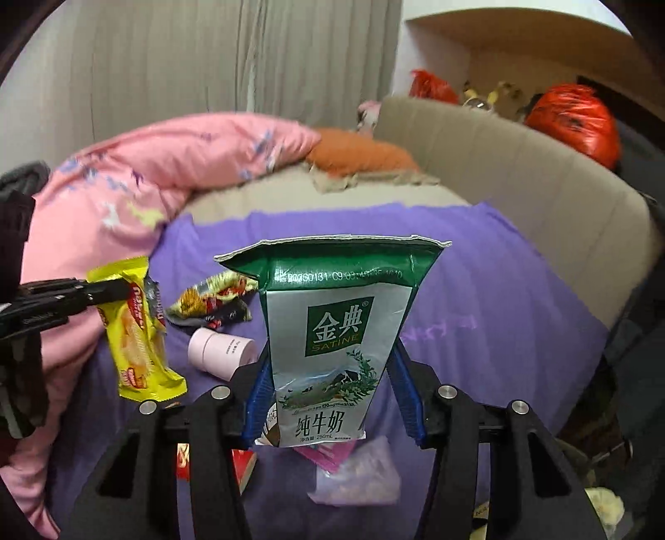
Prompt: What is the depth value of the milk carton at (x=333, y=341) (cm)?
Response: 9.8

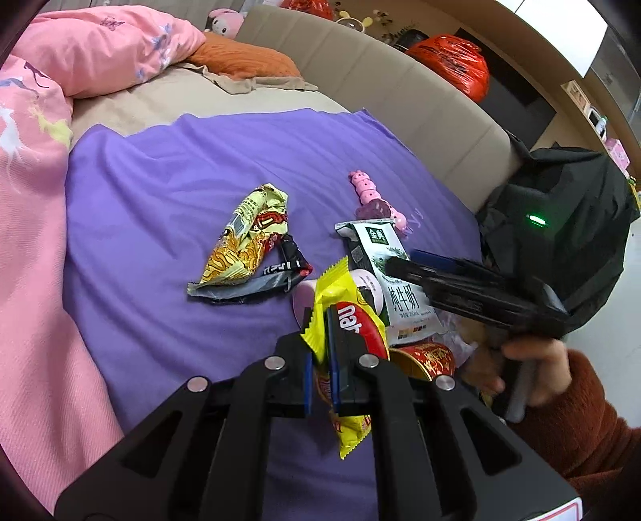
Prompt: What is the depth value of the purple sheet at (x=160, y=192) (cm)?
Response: 20.8

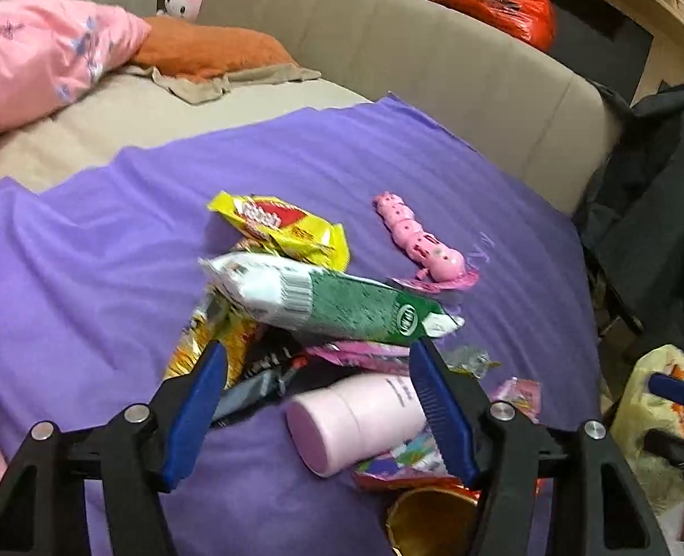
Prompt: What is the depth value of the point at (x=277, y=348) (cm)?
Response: 20.7

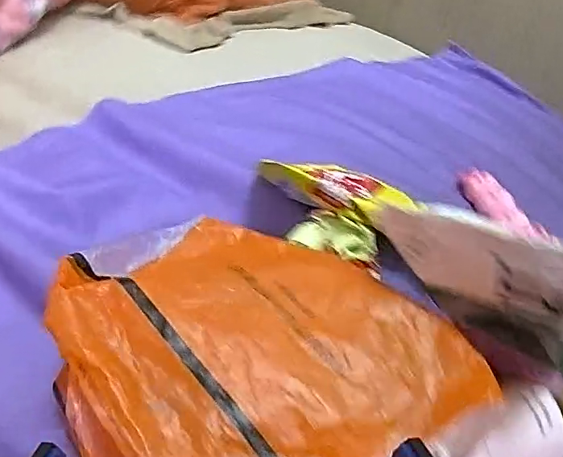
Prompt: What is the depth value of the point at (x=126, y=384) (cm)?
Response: 13.1

